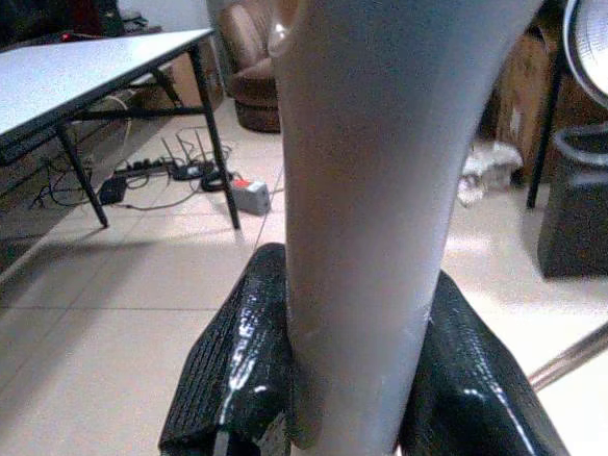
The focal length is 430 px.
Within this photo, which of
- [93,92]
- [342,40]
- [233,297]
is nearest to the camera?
[342,40]

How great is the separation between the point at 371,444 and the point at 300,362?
2.1cm

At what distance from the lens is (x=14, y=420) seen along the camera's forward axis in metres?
0.92

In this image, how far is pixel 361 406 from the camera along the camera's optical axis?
0.06 m

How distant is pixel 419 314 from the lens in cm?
6.0

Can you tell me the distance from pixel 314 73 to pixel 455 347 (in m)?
0.05

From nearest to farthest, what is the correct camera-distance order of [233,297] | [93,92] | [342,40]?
[342,40]
[233,297]
[93,92]

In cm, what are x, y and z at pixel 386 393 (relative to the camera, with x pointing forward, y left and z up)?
(6.5, -1.3, -2.5)

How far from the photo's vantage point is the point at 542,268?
108.2cm

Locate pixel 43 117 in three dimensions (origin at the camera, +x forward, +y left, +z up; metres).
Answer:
(0.660, 0.410, 0.174)

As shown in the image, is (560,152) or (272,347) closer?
(272,347)

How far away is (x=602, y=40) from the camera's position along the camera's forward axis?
0.92m

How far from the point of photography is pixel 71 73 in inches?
34.72

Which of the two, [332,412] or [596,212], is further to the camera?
[596,212]

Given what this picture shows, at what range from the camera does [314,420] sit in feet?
0.22

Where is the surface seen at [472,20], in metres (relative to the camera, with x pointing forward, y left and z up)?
(0.051, -0.020, 0.025)

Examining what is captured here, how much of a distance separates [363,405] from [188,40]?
1.16 meters

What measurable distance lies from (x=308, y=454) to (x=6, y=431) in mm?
1112

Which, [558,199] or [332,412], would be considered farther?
[558,199]

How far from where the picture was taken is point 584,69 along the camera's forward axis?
0.94m

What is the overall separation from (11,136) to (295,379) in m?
0.71

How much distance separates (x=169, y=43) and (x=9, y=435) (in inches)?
37.84

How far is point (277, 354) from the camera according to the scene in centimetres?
6.1
